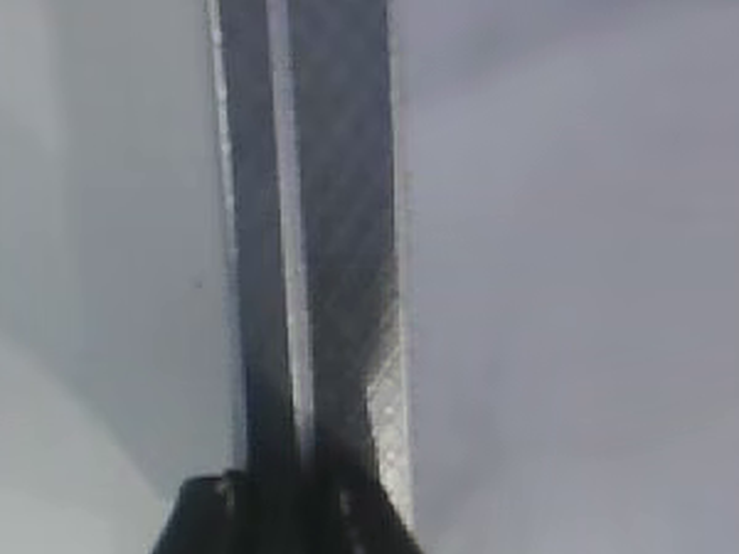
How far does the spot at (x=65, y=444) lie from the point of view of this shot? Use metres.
About 0.123 m.

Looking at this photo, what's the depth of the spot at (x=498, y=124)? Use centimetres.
About 11.8 cm.

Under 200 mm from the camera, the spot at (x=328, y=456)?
Yes.

